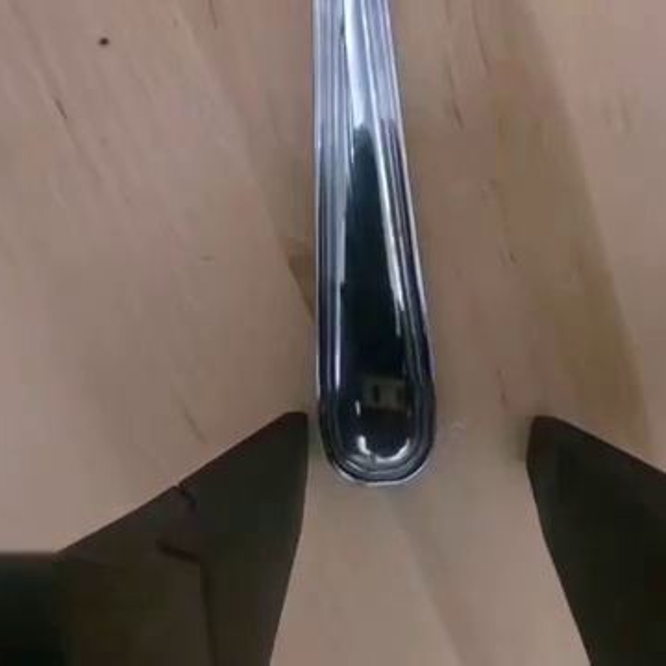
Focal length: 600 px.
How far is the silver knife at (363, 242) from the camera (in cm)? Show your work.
Actual size ≈ 1.7 cm
Edge pixels: (317, 244), (417, 240)
Size in the image = √((417 - 317)² + (244 - 240)²) = 100 px
Distance = focal length × actual size / size in the image = 600 × 1.7 / 100 = 10.2 cm
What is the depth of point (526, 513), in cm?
11.3
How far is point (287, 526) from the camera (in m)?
0.089
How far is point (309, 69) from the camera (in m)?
0.098
